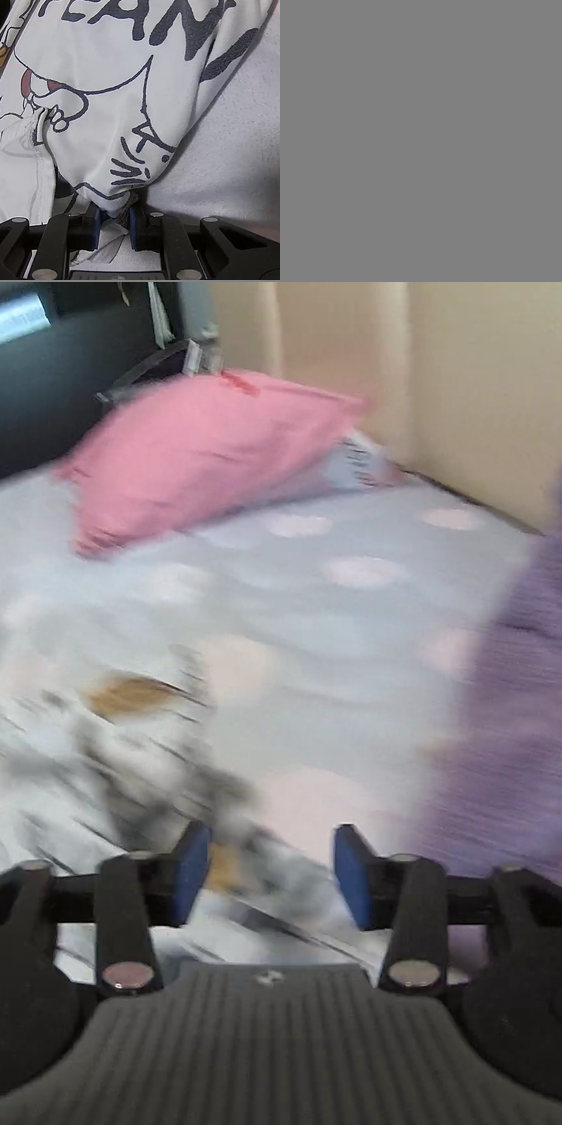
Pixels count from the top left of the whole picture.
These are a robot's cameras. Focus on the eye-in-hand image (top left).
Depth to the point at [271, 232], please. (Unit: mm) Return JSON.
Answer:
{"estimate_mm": 102}
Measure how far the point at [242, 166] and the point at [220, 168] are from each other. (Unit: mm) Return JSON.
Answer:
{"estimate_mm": 12}
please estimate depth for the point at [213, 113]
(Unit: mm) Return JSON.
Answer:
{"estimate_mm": 125}
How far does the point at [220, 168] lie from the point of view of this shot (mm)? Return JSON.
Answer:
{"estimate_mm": 121}
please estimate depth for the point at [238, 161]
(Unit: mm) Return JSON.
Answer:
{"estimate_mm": 116}
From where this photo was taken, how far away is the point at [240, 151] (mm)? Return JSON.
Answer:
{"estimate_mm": 116}
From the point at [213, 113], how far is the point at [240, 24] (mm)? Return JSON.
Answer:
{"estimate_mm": 49}
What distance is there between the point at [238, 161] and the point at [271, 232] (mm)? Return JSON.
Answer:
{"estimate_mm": 40}
